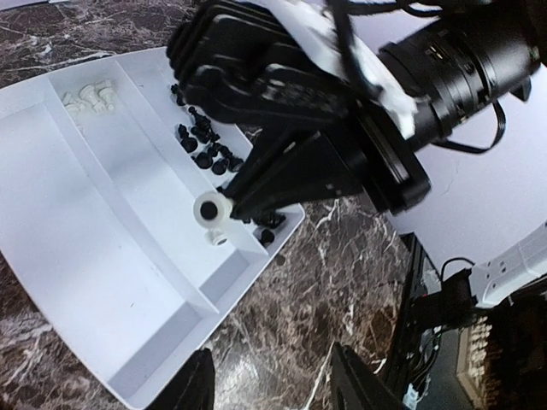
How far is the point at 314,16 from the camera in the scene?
6.8 centimetres

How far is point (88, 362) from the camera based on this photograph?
0.164 meters

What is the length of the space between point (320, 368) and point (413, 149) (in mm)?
271

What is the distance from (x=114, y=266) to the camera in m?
0.210

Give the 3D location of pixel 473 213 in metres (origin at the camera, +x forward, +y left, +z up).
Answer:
(0.526, -0.446, -0.017)

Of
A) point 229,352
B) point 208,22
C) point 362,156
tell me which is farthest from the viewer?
point 229,352

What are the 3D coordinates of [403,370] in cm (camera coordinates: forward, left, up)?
(38.7, -22.2, -26.5)

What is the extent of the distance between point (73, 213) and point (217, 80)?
0.674 feet

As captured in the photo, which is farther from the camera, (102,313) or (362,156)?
(102,313)

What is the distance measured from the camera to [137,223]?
21.6 centimetres

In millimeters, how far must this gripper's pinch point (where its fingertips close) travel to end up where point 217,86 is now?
88

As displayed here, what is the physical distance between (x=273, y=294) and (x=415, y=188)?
8.84 inches

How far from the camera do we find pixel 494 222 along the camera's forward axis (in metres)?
0.505

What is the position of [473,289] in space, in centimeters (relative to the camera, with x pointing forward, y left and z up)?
(34.7, -30.5, -12.4)

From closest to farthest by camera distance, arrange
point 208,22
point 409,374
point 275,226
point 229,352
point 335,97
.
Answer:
1. point 208,22
2. point 335,97
3. point 229,352
4. point 275,226
5. point 409,374

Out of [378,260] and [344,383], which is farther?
[378,260]

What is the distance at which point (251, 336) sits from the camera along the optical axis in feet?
0.863

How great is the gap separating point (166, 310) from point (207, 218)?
0.120 m

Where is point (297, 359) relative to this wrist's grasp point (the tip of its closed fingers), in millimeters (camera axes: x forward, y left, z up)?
(191, -30, -109)

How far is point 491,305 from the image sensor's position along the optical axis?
1.080 ft

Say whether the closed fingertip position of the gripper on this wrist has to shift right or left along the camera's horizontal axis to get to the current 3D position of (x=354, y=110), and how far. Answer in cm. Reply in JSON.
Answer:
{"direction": "right", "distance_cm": 3.6}

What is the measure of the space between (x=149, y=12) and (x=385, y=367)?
65.9cm

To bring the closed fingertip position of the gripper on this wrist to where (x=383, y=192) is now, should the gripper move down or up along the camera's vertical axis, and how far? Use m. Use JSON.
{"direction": "up", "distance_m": 0.060}

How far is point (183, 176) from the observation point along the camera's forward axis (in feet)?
0.926

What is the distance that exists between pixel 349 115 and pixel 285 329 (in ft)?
0.791

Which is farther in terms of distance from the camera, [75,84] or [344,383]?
[75,84]

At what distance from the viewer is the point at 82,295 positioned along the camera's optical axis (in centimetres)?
18.4
